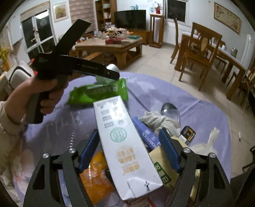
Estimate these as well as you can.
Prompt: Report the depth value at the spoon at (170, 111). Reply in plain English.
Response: Maybe 19.7 centimeters.

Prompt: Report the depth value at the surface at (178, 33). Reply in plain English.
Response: Maybe 201.1 centimeters.

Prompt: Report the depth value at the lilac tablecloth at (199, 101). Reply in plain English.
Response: Maybe 21.5 centimeters.

